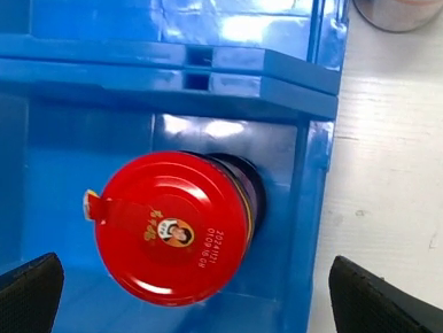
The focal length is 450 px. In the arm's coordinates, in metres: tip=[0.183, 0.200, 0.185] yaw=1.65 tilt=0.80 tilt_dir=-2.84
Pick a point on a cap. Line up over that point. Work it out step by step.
Cap: pixel (174, 226)
Going straight down, the gripper lands at: (217, 248)
Offset right in the picture: about -0.018 m
Offset up in the picture: about 0.007 m
Picture right, in the arm's axes = (cos(yaw), sin(yaw)) = (cos(1.65), sin(1.65)) = (-0.079, 0.997)
Picture up, in the arm's axes = (-sin(yaw), cos(yaw)) = (-0.997, -0.079)
Move = offset right * picture right + offset up * picture up = -0.018 * (-0.079, 0.997) + 0.007 * (-0.997, -0.079) = (-0.006, -0.018) m
New position = tip + move = (0.183, 0.200) + (-0.006, -0.018) = (0.177, 0.182) m
Distance to move = sqrt((-0.006)^2 + (-0.018)^2) = 0.019 m
Lined up before moving (within 0.02 m)? 0.019 < 0.02, so yes
